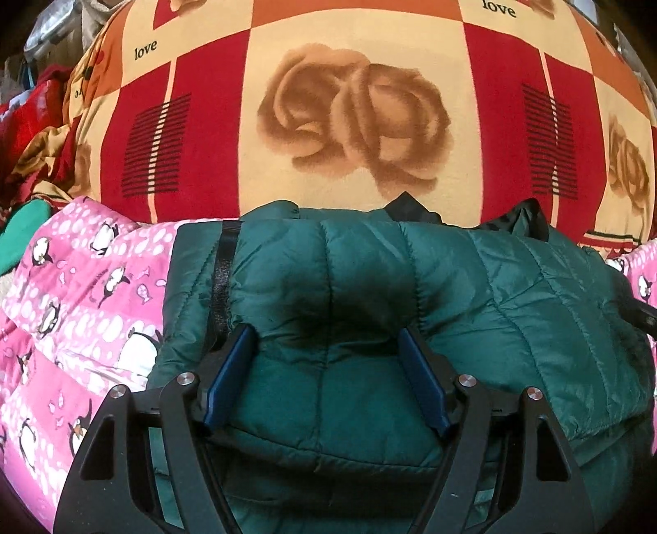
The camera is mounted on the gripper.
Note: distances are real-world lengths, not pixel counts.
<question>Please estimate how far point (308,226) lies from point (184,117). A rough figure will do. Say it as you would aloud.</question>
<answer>twenty-seven centimetres</answer>
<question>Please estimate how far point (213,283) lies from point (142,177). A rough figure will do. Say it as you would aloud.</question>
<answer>twenty-eight centimetres</answer>
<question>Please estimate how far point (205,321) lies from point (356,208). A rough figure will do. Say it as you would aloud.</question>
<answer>eighteen centimetres</answer>
